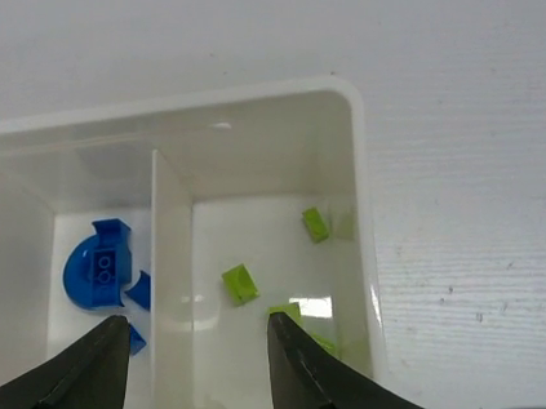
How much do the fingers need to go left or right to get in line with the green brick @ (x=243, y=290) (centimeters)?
right by 2.0

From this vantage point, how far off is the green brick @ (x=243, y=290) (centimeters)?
26.1

